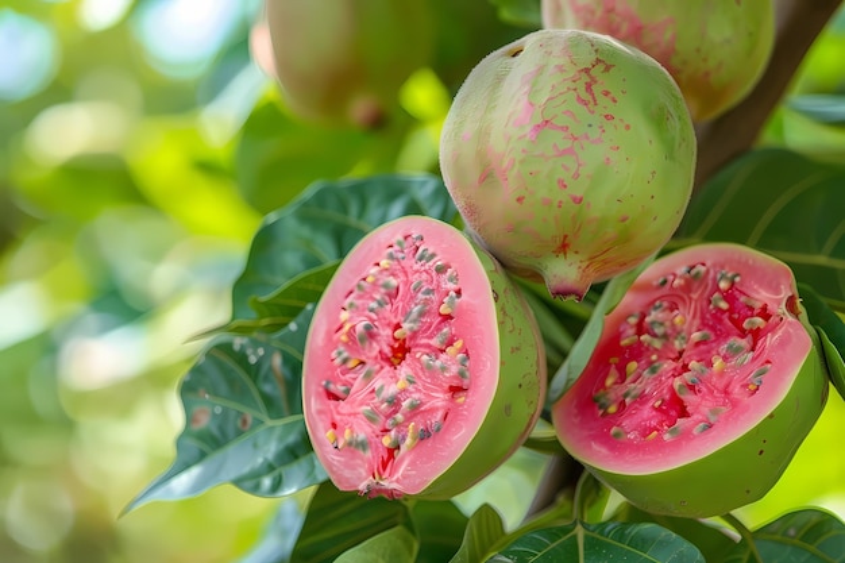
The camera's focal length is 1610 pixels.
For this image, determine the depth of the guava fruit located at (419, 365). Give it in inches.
17.4 inches

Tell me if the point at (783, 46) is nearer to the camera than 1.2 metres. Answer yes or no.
yes

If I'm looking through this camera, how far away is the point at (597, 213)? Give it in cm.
41.0 centimetres

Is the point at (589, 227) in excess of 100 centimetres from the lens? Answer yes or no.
no

